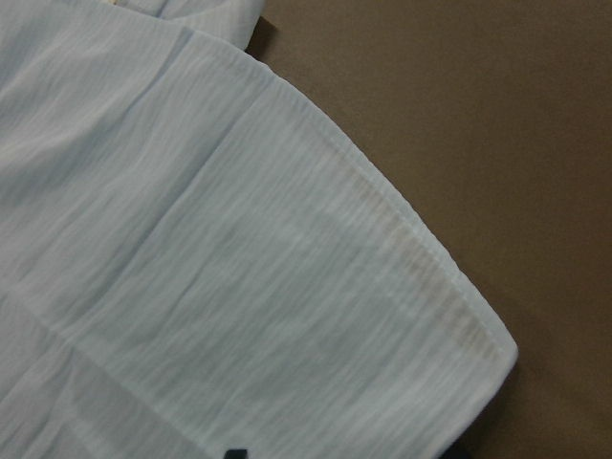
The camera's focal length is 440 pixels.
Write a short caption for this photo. Pale fabric on a brown surface
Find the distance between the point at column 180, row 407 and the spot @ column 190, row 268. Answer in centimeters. About 5.8 cm apart.
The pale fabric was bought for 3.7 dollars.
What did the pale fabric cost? The pale fabric cost 3.7 dollars.
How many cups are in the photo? There are no cups in view.
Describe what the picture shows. A close-up of thin, pale, finely striped fabric with a hemmed edge, lying in soft folds on a plain brown surface.
